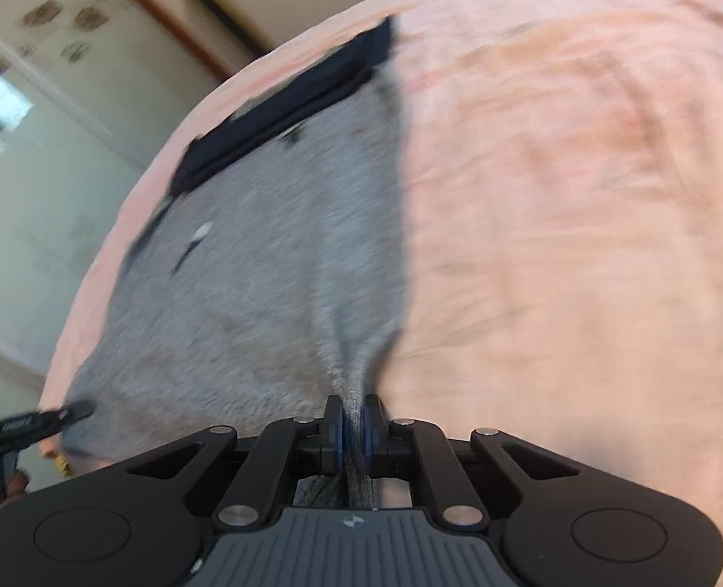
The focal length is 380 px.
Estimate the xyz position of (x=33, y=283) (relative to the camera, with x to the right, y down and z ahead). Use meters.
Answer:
(-0.832, -0.042, 0.707)

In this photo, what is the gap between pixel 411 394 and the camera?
146 millimetres

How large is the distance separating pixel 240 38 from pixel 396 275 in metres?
1.532

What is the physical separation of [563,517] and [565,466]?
0.017m

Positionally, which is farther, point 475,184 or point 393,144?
point 393,144

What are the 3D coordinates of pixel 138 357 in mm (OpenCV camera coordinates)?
(-189, 52, 281)

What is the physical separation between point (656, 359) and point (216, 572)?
136 millimetres

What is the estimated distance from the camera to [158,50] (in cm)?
128.9

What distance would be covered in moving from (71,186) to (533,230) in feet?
3.960

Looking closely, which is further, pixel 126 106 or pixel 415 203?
pixel 126 106

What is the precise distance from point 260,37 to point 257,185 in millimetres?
1361

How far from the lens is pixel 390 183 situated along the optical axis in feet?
0.719

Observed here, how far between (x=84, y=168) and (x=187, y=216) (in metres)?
0.899

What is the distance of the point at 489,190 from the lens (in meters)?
0.178

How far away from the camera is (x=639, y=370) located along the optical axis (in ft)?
0.335

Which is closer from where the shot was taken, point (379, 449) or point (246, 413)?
point (379, 449)

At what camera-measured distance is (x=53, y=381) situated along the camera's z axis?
1.549ft

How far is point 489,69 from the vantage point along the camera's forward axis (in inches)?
9.18

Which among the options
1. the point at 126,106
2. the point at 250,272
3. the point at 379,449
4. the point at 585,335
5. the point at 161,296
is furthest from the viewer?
the point at 126,106

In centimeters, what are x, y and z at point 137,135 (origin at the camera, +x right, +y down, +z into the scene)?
(-80.5, -58.5, 113.4)

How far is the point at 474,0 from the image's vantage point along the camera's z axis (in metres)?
0.333

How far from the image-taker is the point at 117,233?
646 millimetres

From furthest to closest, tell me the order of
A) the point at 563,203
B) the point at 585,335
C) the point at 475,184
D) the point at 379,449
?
the point at 475,184 → the point at 563,203 → the point at 585,335 → the point at 379,449
